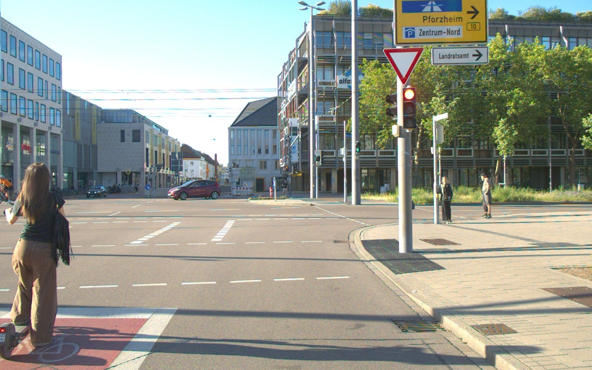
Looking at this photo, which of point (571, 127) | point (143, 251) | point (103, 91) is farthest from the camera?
point (571, 127)

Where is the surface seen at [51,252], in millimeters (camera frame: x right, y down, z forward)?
(-2201, 581, 4883)

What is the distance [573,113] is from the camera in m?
57.2

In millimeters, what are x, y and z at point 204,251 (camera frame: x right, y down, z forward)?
(-1958, 1341, 11583)

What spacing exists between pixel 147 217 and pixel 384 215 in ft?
31.8

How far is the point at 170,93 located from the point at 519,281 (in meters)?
28.7

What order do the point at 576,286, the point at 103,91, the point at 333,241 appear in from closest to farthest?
1. the point at 576,286
2. the point at 333,241
3. the point at 103,91

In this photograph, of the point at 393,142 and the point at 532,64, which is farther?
the point at 393,142

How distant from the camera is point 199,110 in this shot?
3364 centimetres

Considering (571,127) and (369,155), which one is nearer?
(369,155)

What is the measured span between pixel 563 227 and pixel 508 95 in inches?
2059

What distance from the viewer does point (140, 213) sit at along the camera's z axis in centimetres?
2436

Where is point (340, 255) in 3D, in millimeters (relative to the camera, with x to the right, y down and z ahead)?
(885, 1358, 10929)

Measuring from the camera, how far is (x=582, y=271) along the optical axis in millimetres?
8581

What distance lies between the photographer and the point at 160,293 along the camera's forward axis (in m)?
7.24

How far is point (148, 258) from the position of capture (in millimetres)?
10379

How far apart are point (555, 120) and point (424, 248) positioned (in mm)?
67137

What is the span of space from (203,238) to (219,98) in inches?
953

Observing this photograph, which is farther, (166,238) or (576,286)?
(166,238)

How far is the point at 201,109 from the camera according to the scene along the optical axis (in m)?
33.9

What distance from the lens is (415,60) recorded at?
11.2 m

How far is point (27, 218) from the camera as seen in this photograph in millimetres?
4837

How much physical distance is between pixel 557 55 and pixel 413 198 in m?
37.3
